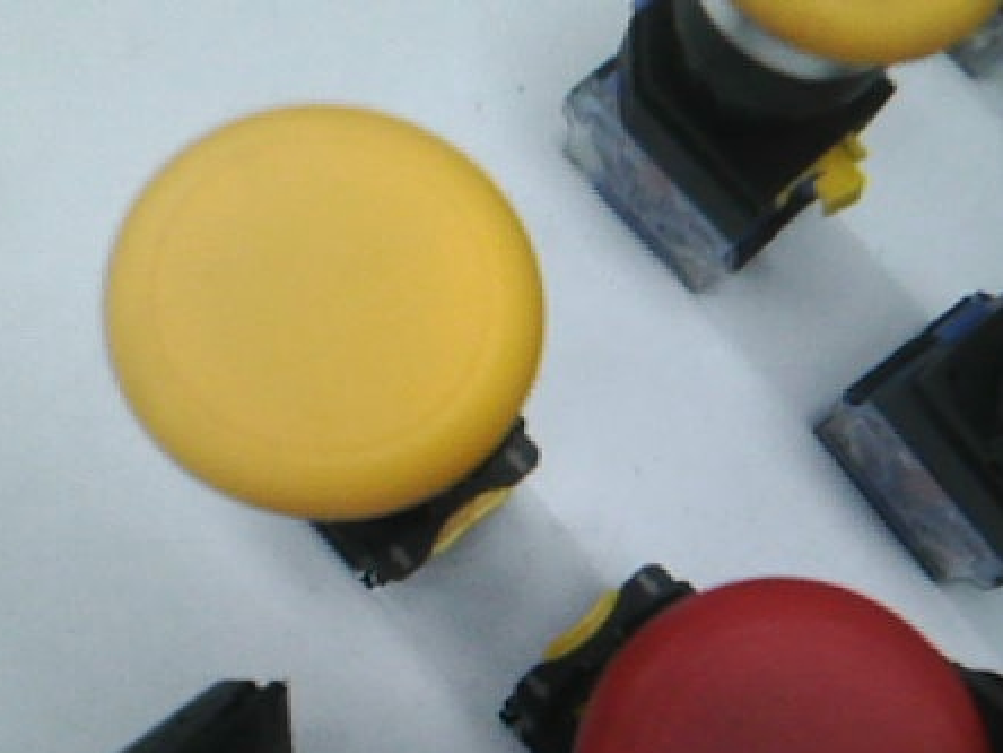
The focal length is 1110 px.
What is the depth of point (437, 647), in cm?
16.8
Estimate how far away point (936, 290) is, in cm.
18.9
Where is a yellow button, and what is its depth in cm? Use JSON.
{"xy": [324, 292], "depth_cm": 9.7}
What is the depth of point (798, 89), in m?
0.132
